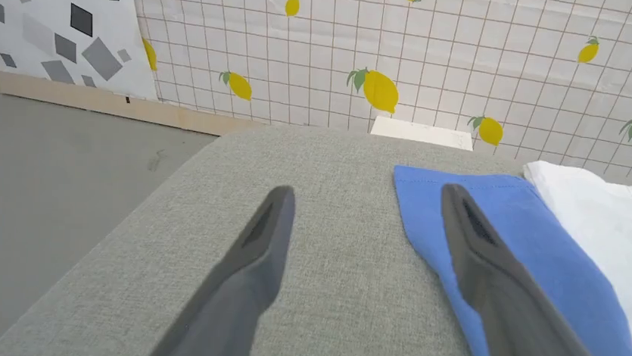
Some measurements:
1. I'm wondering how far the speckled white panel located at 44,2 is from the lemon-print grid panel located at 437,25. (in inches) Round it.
Roughly 37 inches in a straight line.
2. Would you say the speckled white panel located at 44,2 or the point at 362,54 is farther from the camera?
The speckled white panel located at 44,2 is the farther one.
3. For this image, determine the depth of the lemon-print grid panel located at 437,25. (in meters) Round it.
Roughly 0.71 meters from the viewpoint.
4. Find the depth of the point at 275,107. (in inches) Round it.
Approximately 36 inches.
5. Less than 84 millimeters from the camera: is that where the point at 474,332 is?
No
